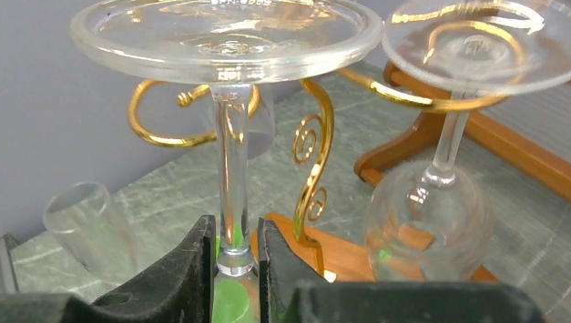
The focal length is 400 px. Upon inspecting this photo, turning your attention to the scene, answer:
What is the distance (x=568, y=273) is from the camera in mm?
435

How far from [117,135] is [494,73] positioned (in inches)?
22.23

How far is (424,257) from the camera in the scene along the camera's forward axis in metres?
0.217

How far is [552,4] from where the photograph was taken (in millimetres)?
155

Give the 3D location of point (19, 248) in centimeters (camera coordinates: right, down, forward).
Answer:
(-39.4, 12.9, 54.7)

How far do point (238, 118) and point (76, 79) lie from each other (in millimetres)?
512

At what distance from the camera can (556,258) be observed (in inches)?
17.69

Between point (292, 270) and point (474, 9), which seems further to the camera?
point (474, 9)

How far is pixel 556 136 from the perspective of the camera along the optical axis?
1.468 ft

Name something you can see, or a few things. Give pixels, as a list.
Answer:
- wine glass rack [318,166]

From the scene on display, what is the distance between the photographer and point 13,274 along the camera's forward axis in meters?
0.514

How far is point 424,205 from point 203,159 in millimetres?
484

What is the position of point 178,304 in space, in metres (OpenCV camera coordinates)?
(-0.023, 0.031, 0.082)

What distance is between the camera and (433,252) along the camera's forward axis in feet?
0.701

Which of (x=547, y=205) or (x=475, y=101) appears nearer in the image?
(x=475, y=101)

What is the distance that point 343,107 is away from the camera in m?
0.701

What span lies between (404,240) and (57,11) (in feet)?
1.601

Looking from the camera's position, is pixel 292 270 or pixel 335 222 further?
pixel 335 222
